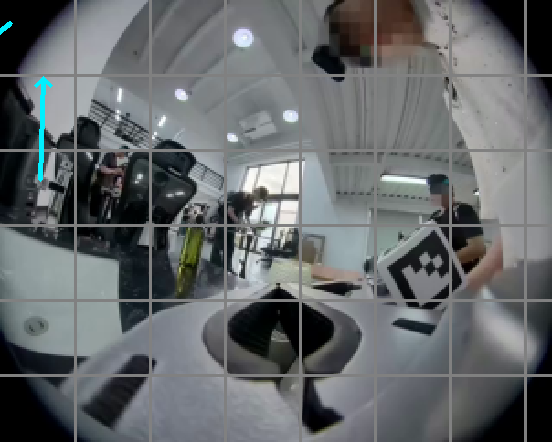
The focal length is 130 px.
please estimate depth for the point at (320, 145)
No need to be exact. 209 cm
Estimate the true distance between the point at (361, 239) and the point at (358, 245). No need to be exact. 21 cm
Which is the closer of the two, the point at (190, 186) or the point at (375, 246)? The point at (190, 186)
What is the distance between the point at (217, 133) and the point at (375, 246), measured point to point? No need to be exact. 731 cm
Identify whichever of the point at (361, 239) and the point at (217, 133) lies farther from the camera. The point at (217, 133)
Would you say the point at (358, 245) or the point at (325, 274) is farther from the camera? The point at (358, 245)
